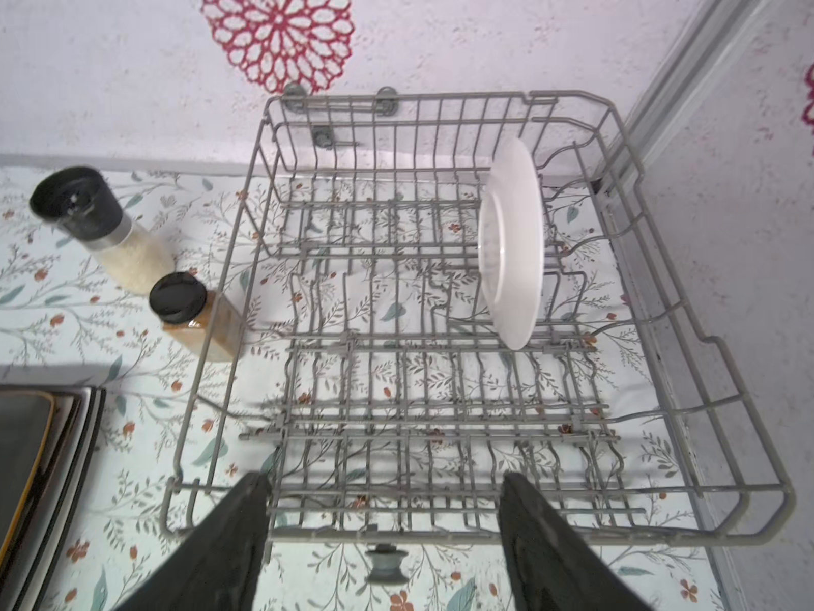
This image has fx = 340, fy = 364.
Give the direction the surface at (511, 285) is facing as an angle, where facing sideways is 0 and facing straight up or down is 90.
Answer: 1°
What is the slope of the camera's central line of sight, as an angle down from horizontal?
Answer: 61°
